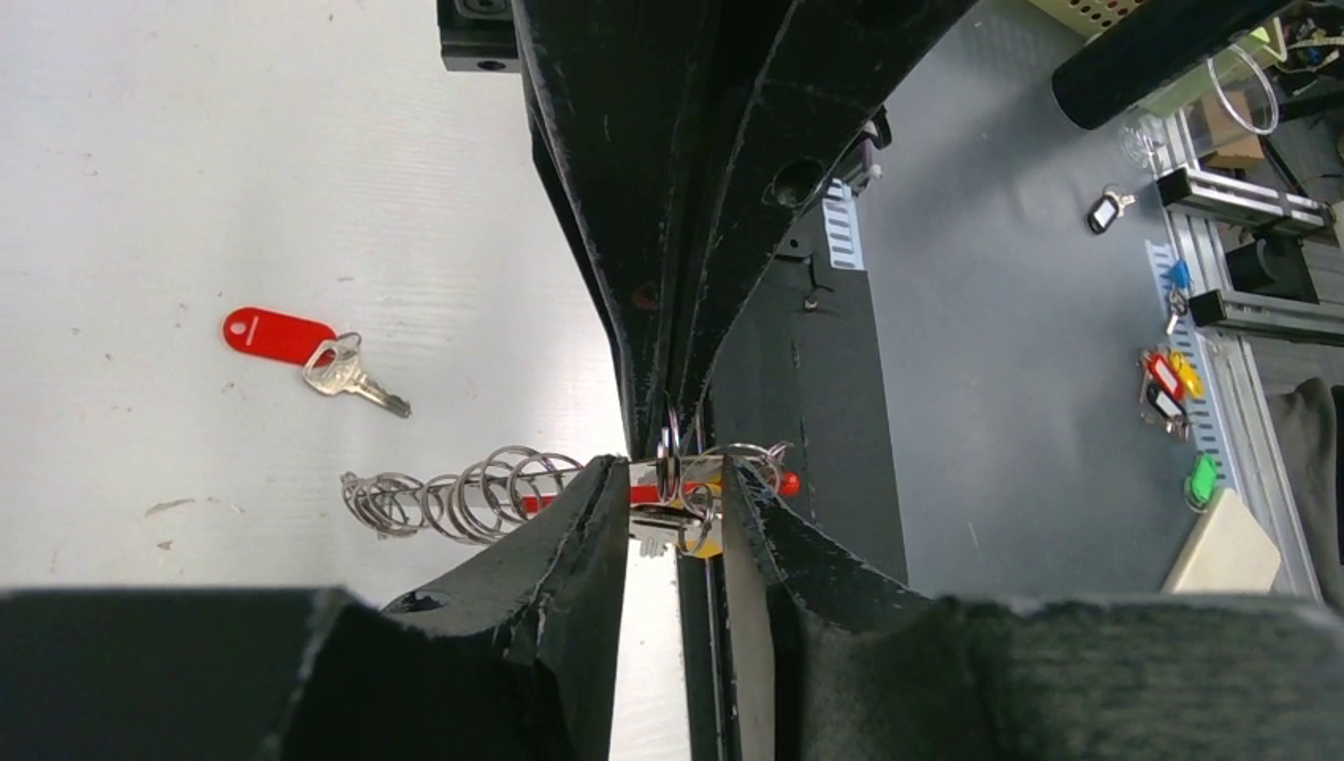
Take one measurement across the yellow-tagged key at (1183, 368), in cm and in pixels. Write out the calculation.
Physical size ≈ 5.1 cm
Opposite edges: (1171, 350), (1202, 396)
Apparent size = √((1202 − 1171)² + (396 − 350)²) = 55 px
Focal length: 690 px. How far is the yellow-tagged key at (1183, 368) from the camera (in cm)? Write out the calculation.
Distance from the camera = focal length × physical size / apparent size = 690 × 5.1 / 55 = 64.0 cm
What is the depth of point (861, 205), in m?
0.500
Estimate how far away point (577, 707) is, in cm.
7.9
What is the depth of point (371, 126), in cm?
37.0
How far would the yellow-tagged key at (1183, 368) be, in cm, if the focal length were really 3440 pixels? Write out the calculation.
Distance from the camera = focal length × physical size / apparent size = 3440 × 5.1 / 55 = 319.0 cm
